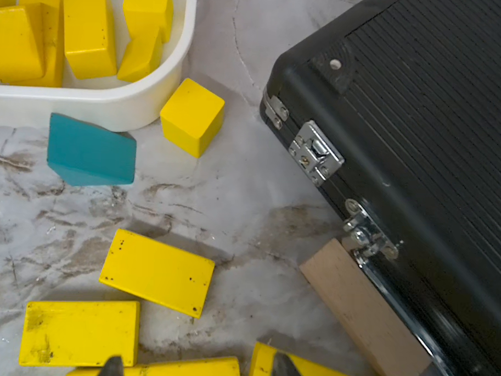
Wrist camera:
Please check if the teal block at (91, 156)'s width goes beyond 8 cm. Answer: No
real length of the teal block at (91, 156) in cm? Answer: 5.5
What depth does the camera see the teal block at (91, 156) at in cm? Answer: 22.1
